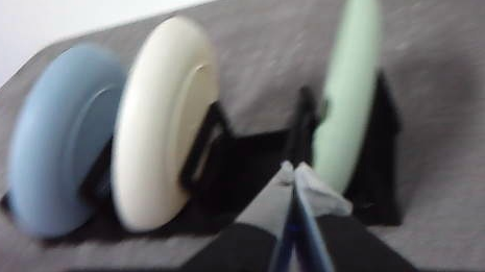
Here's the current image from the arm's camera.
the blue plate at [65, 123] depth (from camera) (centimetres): 41.5
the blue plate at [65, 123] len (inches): 7.1
